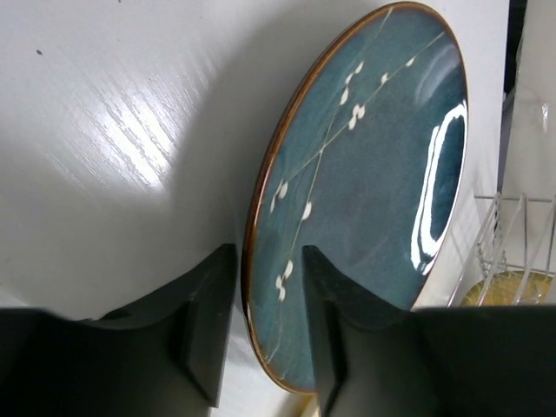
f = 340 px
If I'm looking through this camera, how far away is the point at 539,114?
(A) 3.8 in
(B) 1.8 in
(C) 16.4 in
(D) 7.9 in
(C)
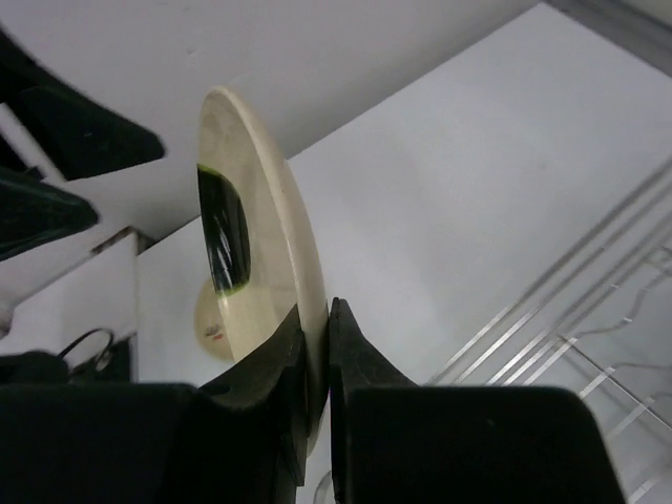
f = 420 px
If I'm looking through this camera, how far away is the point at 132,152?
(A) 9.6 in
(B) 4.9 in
(A)
